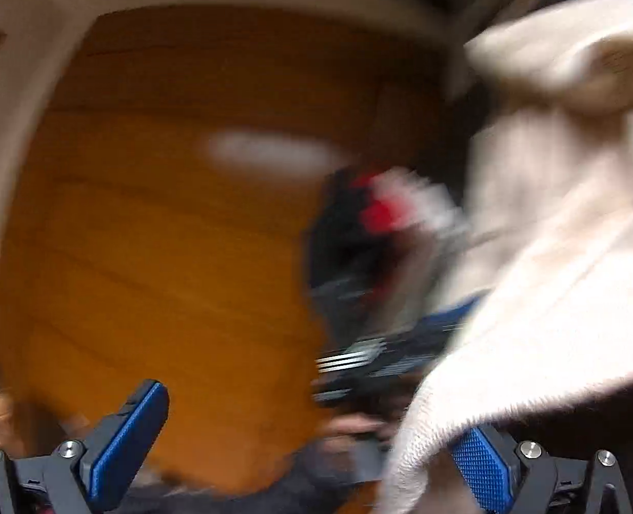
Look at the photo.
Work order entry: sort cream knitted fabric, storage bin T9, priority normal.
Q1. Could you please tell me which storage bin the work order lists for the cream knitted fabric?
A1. T9

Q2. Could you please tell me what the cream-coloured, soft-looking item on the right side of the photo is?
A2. A piece of knitted fabric

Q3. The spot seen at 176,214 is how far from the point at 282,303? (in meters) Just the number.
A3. 0.533

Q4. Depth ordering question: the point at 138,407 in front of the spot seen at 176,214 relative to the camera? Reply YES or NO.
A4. YES

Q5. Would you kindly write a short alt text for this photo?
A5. Blurry gripper view of pale fabric and an orange-brown wooden surface

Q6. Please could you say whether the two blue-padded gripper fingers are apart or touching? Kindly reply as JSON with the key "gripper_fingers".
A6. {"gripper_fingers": "apart"}

